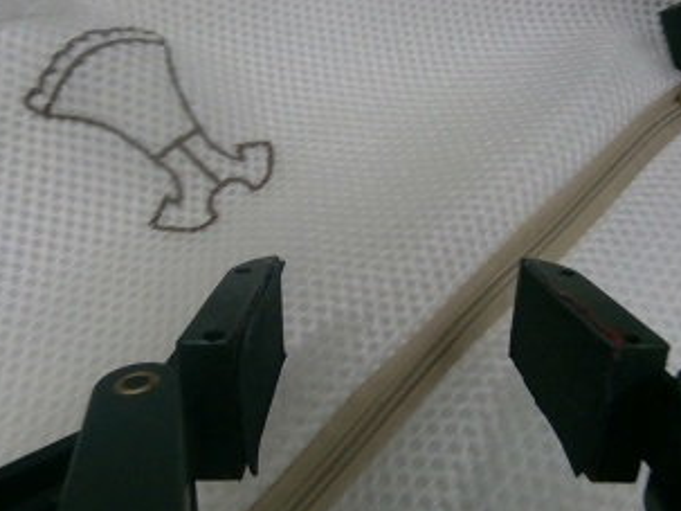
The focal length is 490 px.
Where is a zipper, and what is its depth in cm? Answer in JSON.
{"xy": [297, 498], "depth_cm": 10.5}
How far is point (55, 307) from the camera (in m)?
0.144
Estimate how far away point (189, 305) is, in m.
0.142
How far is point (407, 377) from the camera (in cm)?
12.6
